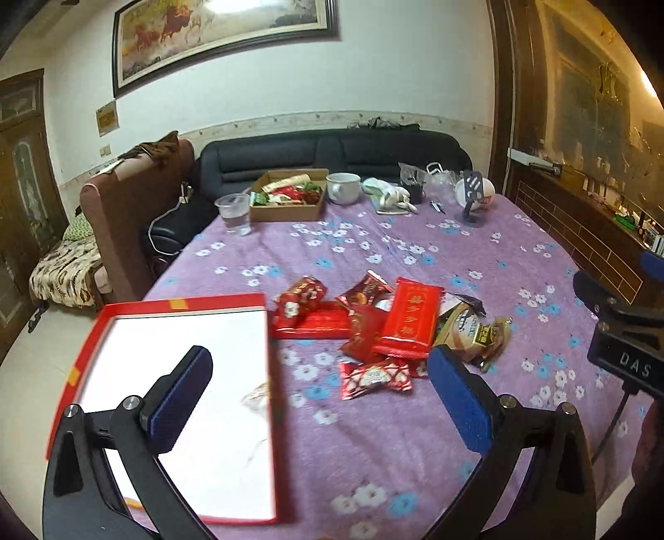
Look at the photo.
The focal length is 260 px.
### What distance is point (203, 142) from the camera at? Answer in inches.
63.9 inches

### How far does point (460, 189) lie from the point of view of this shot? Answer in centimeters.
56.7 centimeters

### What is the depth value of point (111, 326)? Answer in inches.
11.3 inches

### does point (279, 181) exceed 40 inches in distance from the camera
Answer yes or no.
no

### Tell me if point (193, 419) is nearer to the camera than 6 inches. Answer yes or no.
no

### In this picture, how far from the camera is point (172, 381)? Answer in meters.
0.076 meters

